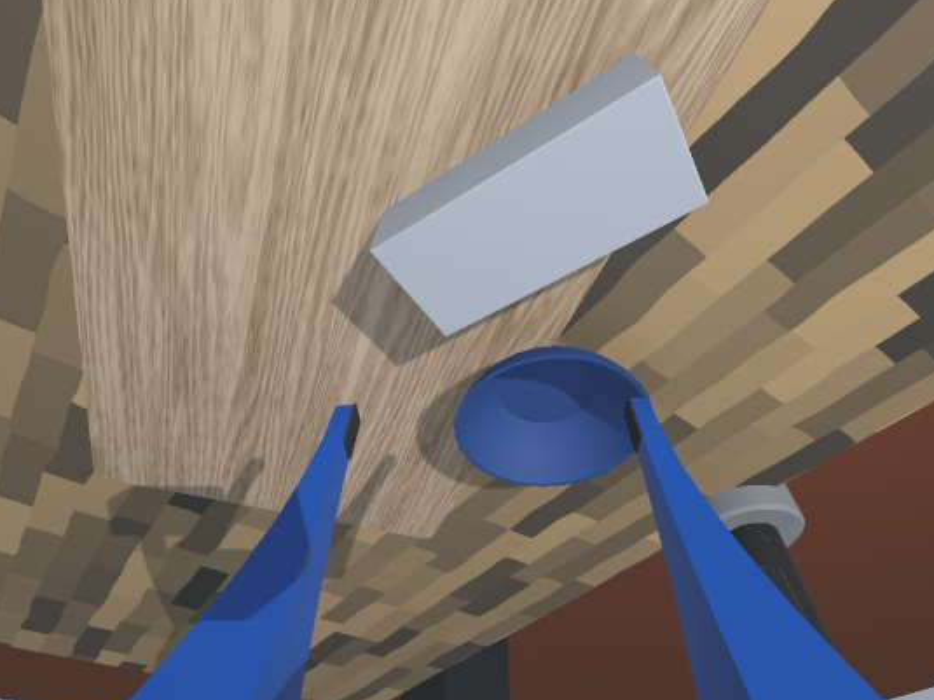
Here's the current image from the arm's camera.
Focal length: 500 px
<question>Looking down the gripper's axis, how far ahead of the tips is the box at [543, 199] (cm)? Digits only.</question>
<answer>9.0</answer>
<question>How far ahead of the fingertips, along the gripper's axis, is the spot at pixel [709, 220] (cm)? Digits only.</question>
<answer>13.3</answer>
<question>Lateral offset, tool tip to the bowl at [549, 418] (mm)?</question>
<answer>right: 41</answer>
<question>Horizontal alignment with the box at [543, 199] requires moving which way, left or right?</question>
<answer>right</answer>
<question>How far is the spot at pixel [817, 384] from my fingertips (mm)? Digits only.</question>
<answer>289</answer>
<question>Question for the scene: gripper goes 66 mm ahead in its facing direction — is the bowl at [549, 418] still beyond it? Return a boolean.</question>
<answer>True</answer>
